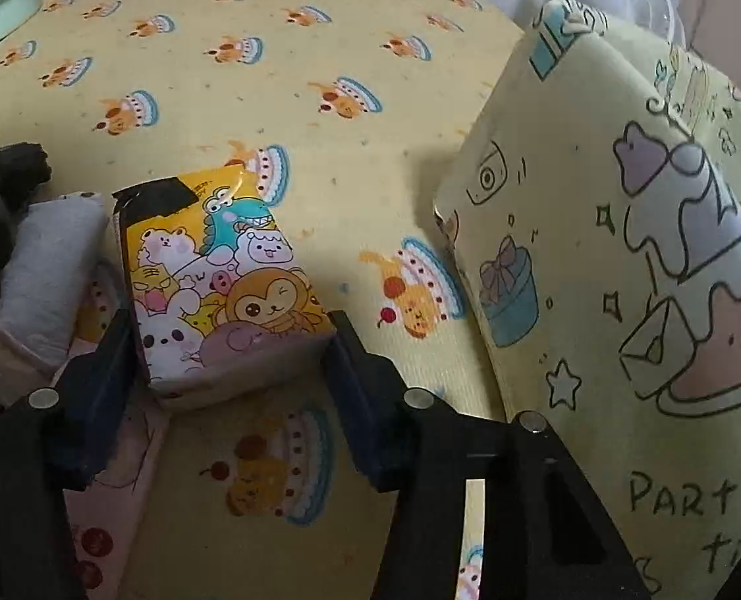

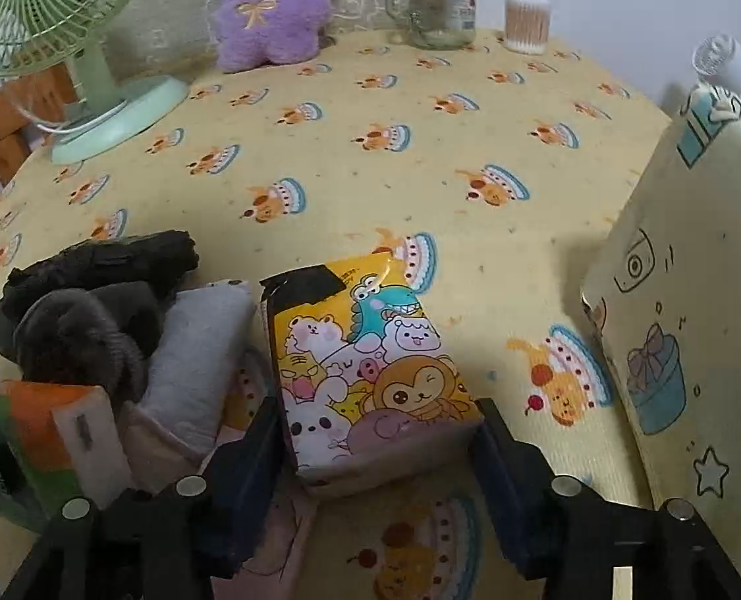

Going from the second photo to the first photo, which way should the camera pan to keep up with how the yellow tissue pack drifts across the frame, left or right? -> left
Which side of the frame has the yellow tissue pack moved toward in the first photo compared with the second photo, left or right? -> left
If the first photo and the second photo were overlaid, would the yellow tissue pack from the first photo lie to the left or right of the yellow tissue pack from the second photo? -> left
